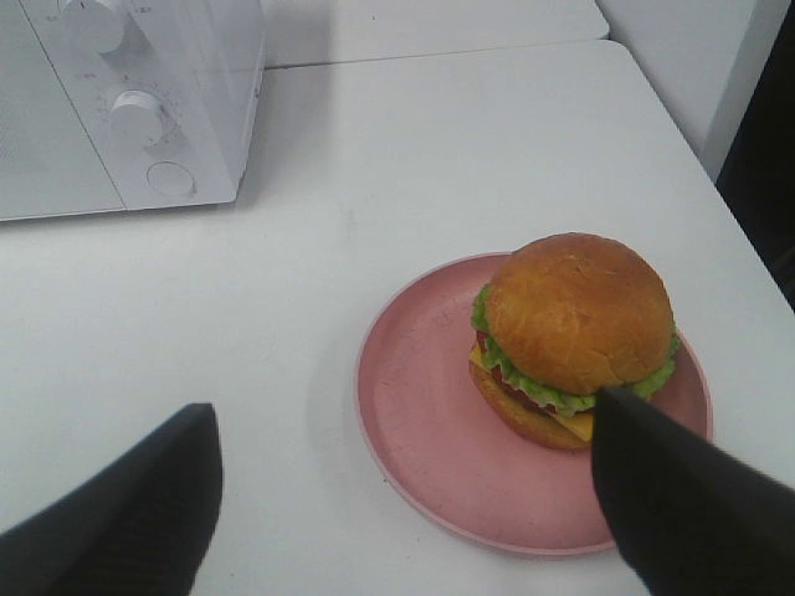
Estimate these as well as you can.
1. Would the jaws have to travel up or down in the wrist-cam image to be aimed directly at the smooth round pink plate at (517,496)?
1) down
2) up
1)
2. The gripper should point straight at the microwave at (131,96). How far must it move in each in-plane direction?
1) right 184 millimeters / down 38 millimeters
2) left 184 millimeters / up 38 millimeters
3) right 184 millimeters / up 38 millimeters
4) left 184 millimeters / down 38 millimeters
2)
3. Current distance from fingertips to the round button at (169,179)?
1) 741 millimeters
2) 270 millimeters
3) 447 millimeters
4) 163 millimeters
3)
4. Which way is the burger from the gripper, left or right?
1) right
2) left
1)
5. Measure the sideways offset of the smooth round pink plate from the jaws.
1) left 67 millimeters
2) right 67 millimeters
2)
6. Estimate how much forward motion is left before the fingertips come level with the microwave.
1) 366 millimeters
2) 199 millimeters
1)
